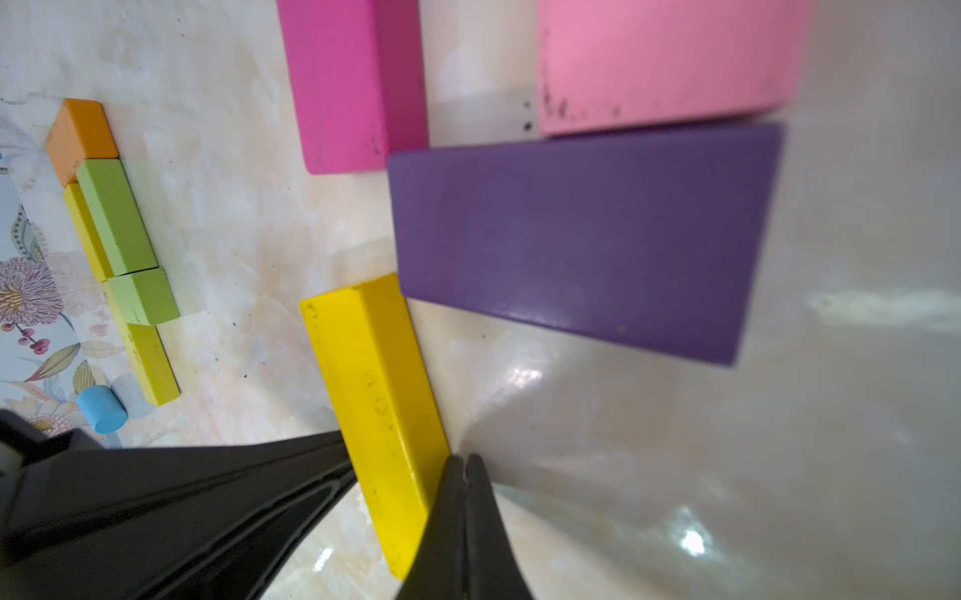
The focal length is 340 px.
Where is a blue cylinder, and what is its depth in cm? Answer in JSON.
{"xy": [98, 403], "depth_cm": 39.6}
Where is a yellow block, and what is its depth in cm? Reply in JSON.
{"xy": [358, 319], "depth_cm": 8.1}
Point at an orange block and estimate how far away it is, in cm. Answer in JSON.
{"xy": [78, 140], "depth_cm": 18.3}
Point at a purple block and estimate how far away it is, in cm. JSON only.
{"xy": [598, 236], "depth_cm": 5.1}
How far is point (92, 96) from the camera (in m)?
0.19
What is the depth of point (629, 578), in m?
0.08
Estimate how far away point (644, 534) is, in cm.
7.4
